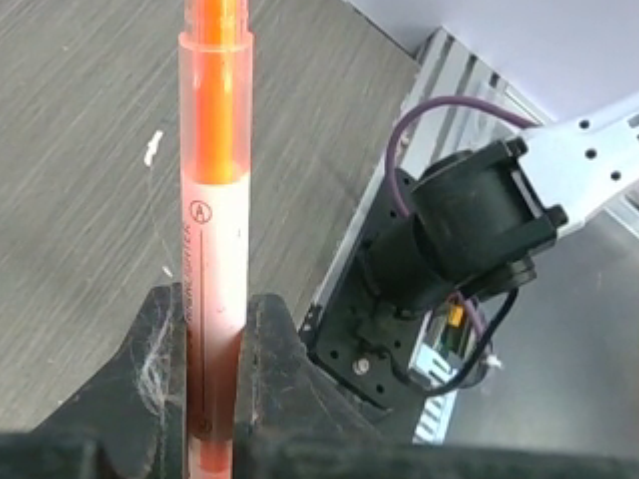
- what's the real distance pixel (633, 423) to pixel (113, 441)
[metres] No need to be exact. Format: JSON
- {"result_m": 0.68}
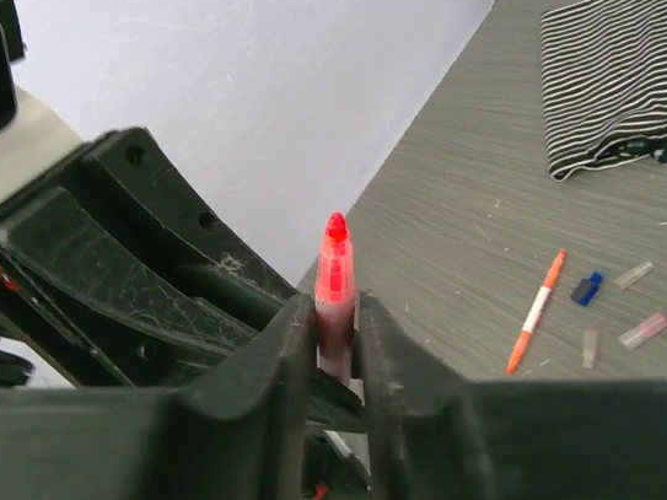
- what's the real distance pixel (257, 383) to pixel (22, 76)
[metres] No need to be exact. Format: JSON
- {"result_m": 0.63}
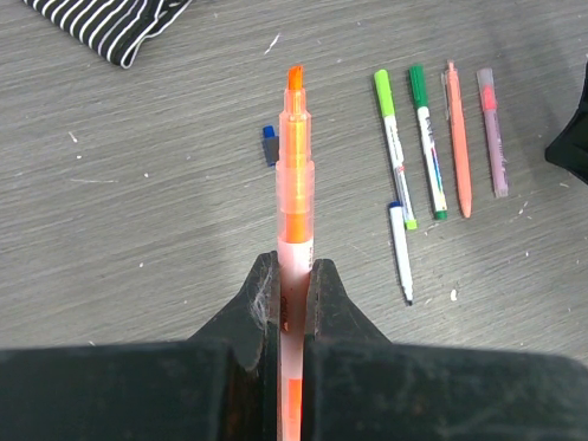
- what's the real distance pixel (88, 188) to pixel (586, 8)
[metres] No need to be exact. Format: JSON
- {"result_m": 0.50}
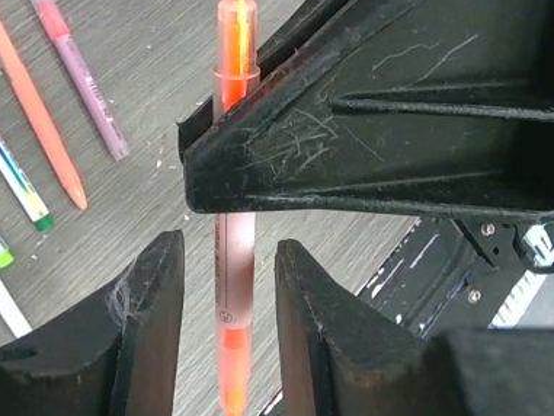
- what's the real distance pixel (308, 169) to pixel (25, 88)
[metres] No need to be exact. Format: JSON
- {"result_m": 0.25}
